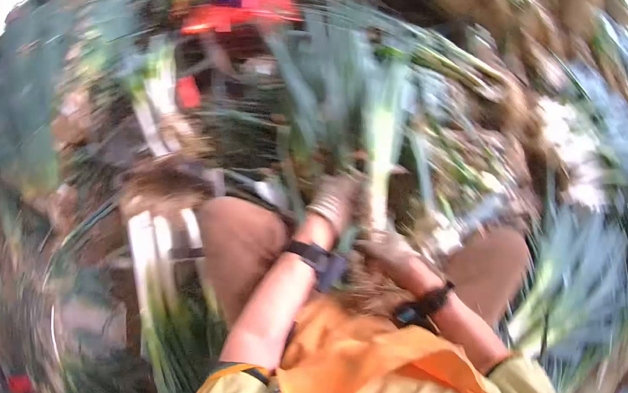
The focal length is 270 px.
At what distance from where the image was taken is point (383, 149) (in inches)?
21.57

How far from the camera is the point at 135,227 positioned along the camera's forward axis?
25.13 inches

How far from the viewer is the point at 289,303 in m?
0.370

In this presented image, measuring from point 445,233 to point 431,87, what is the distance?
1.598 feet

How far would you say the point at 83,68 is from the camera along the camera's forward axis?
0.928 m

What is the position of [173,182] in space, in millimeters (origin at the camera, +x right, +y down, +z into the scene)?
(-412, -37, 706)

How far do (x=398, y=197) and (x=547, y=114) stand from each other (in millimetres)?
937

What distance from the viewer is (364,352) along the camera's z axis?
0.248 metres

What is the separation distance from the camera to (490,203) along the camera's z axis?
0.717 m

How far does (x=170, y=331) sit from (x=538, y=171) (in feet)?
4.544

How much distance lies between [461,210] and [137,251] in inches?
36.67

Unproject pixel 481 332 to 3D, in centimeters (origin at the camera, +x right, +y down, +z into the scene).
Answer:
(25.3, 21.0, 30.5)

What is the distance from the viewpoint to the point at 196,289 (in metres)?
0.705

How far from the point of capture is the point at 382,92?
25.86 inches

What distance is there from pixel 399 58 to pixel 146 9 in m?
1.619

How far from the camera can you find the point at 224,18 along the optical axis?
783 mm

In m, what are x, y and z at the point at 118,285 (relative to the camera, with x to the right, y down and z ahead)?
(-0.934, 0.449, 0.973)

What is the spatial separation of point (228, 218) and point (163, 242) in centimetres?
39.1
